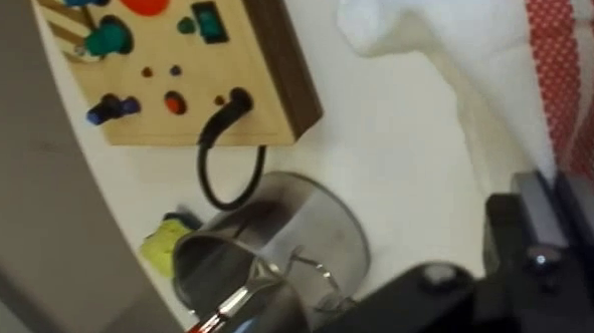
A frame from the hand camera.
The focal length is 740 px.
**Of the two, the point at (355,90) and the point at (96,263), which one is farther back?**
The point at (96,263).

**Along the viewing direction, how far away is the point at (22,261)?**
1.49 metres.

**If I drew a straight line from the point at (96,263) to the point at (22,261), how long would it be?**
0.13 metres.

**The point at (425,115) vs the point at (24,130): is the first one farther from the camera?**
No.

